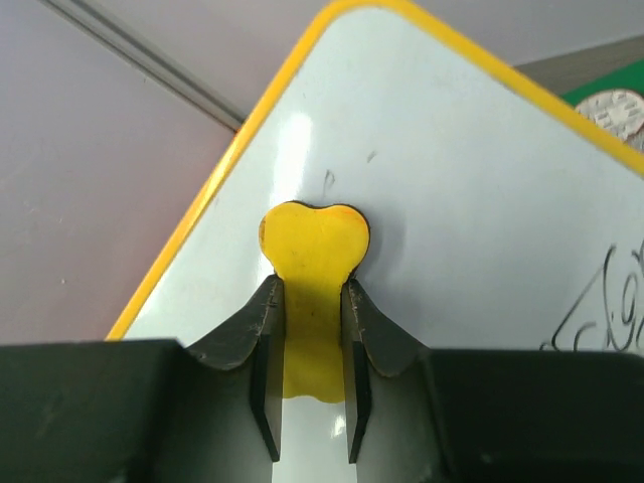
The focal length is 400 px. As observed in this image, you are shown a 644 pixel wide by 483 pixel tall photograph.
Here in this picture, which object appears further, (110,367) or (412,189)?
(412,189)

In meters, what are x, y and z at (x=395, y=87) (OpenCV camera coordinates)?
(0.027, -0.058, 0.147)

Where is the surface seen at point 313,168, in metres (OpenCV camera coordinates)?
(-0.004, -0.028, 0.153)

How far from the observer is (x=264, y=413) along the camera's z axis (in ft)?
0.28

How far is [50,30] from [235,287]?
18.72 inches

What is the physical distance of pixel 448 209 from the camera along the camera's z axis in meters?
0.15

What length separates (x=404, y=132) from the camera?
148 mm

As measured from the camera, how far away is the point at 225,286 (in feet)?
0.53

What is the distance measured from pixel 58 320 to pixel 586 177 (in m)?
0.55

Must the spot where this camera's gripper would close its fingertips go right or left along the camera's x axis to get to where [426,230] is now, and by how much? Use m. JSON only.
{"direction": "right", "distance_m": 0.042}

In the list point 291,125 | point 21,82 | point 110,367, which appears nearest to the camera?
point 110,367

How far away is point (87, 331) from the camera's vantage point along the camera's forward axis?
0.50m

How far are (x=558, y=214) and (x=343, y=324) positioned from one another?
0.09 metres

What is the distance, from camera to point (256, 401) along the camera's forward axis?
0.08 m

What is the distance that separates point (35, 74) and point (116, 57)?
3.71 inches

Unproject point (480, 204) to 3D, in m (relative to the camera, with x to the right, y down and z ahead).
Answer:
(0.059, -0.014, 0.148)

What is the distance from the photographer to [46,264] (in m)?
0.47

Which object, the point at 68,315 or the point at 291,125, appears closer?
the point at 291,125

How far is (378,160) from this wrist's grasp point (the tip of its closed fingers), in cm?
5.4

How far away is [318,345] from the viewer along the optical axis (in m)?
0.14

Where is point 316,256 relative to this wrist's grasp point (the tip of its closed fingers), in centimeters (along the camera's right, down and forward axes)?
(0.0, -1.3, -1.8)

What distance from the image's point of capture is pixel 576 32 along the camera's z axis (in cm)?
29.7

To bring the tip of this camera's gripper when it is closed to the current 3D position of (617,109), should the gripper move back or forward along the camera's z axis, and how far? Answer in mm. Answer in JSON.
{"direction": "forward", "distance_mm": 101}

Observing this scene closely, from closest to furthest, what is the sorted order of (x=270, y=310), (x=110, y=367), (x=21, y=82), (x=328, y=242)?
(x=110, y=367) → (x=270, y=310) → (x=328, y=242) → (x=21, y=82)

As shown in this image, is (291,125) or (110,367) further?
(291,125)

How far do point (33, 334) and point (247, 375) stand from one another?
0.52 metres

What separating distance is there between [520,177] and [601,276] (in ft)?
0.15
